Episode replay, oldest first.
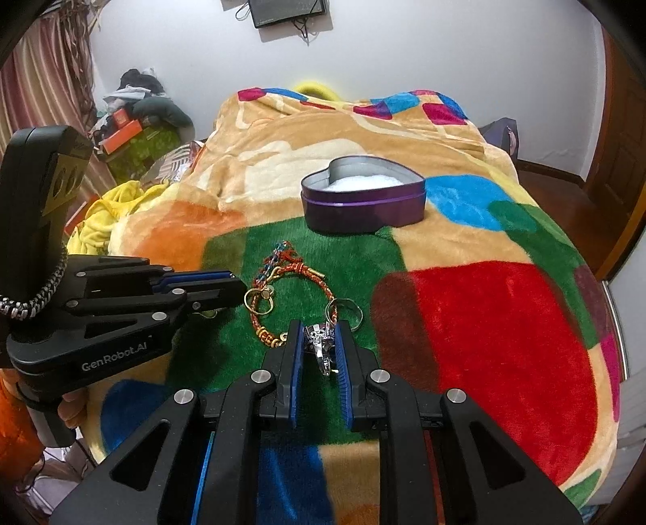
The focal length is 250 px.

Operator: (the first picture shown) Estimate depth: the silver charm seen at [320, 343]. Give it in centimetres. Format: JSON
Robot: {"result_cm": 11.7}
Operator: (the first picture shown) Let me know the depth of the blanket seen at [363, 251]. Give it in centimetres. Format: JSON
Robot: {"result_cm": 17.5}
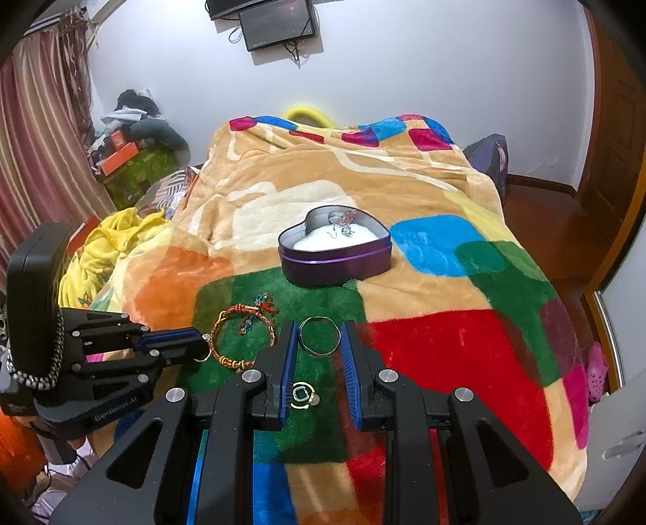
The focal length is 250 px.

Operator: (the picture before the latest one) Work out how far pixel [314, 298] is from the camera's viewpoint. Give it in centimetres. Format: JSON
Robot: {"result_cm": 15.4}
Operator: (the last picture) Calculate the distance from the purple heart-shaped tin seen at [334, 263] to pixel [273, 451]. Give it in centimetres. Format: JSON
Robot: {"result_cm": 14.7}
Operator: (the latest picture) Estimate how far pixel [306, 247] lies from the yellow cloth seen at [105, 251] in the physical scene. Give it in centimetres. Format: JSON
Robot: {"result_cm": 64.9}
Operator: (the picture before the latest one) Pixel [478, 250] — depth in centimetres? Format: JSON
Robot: {"result_cm": 14.9}
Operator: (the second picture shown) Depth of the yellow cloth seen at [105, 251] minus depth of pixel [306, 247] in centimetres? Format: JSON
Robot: {"result_cm": 28.6}
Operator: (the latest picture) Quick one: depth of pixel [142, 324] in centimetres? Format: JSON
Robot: {"result_cm": 16.7}
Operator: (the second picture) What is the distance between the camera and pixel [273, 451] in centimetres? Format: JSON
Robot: {"result_cm": 11.7}
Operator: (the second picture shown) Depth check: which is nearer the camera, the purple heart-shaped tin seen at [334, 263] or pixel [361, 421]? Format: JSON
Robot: {"result": "pixel [361, 421]"}
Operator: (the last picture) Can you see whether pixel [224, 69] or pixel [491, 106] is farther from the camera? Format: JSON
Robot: {"result": "pixel [224, 69]"}
